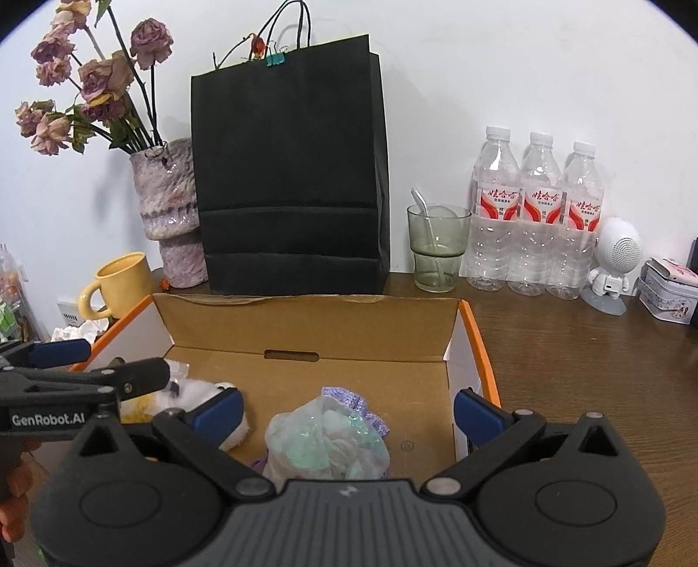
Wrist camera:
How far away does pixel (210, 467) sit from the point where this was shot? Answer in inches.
About 2.4in from the camera.
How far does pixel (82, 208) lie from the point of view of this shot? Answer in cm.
About 60.3cm from the camera.
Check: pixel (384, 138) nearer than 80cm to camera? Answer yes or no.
Yes.
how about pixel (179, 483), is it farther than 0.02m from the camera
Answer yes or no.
Yes.
